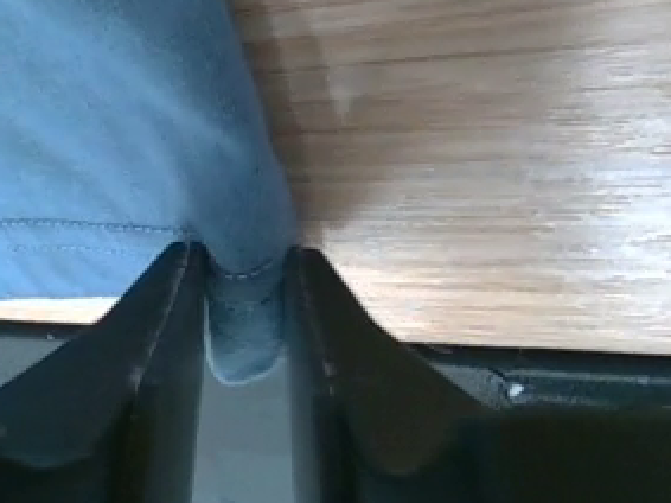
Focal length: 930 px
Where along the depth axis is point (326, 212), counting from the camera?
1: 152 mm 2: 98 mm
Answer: 1
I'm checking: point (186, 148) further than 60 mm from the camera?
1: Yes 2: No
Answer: 1
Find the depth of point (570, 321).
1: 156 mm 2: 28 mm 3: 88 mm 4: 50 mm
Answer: 1
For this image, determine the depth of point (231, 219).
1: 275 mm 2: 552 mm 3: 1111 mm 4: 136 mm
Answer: 4
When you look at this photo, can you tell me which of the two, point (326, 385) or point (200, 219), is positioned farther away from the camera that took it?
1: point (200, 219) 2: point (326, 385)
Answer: 1
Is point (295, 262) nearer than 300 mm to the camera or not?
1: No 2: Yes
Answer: 2
